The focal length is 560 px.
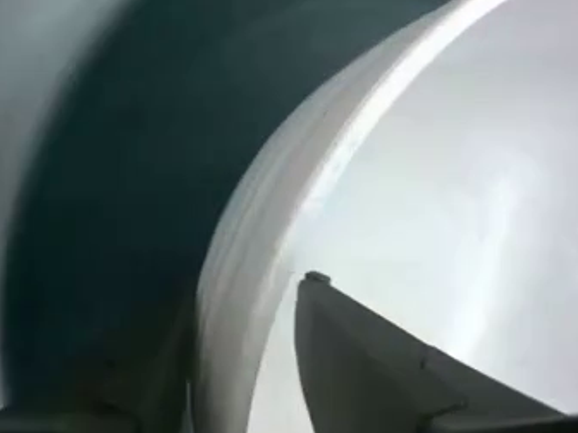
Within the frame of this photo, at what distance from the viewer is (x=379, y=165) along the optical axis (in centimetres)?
14.4

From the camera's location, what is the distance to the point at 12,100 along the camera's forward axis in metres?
0.122

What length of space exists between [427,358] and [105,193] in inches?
3.50

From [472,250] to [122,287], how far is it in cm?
9.9

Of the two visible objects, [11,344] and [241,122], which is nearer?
[11,344]

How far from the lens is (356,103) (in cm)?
8.3

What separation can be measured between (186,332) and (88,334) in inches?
2.34

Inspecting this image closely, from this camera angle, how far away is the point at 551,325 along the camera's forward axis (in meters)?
0.177

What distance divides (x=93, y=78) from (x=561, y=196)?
0.424ft

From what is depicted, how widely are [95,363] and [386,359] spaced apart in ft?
0.120

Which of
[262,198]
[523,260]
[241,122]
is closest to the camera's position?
[262,198]

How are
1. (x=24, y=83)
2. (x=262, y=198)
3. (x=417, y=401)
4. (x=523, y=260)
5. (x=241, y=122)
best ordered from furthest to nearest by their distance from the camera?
(x=523, y=260) → (x=241, y=122) → (x=24, y=83) → (x=262, y=198) → (x=417, y=401)

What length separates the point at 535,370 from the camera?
17.7cm

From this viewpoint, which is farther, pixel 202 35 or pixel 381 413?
pixel 202 35

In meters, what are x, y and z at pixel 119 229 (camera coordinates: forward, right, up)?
(0.137, -0.043, -0.003)

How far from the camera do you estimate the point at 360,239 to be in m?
0.151

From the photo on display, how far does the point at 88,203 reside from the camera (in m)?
0.133

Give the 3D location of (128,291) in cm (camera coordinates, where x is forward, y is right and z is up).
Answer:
(14.0, -4.1, -1.9)

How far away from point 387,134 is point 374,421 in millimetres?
80

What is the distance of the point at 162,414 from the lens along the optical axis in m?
0.070

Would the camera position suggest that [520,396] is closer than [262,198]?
Yes

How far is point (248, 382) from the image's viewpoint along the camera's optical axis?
0.079 m

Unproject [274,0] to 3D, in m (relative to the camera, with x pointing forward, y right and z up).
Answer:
(0.149, -0.004, 0.058)
